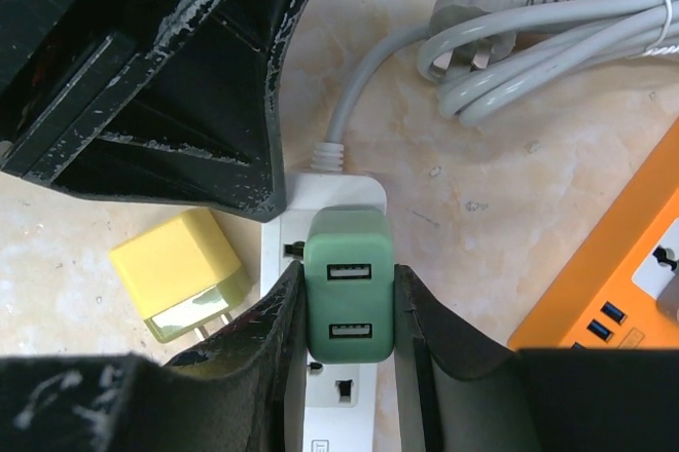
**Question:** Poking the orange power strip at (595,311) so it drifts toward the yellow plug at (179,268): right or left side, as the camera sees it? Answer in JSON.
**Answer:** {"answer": "right"}

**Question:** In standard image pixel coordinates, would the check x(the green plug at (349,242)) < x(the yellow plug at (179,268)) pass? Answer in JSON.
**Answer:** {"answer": "no"}

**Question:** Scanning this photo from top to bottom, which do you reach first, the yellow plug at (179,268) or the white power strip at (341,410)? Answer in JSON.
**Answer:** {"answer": "the yellow plug"}

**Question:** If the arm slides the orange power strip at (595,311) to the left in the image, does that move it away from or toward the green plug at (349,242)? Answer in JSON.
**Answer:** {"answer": "toward"}

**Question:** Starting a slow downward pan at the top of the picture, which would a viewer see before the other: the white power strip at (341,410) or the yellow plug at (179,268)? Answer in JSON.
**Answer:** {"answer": "the yellow plug"}

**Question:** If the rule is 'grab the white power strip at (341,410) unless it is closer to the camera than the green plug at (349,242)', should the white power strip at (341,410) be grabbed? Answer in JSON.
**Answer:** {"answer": "yes"}

